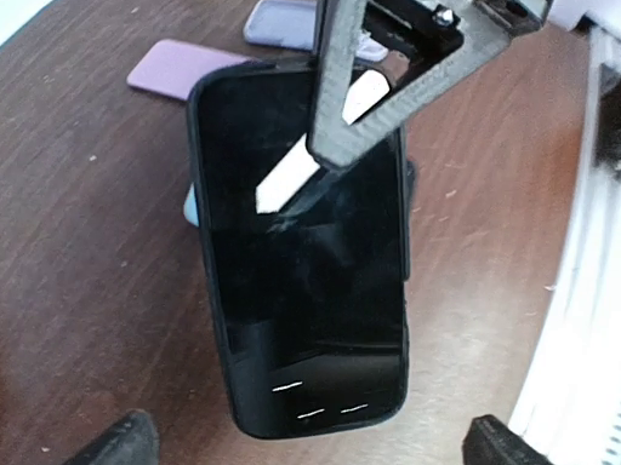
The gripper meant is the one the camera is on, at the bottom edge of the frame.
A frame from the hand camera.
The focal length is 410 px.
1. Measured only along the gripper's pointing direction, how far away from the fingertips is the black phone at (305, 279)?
The along-axis distance from the fingertips to the black phone at (305, 279) works out to 6.4 centimetres.
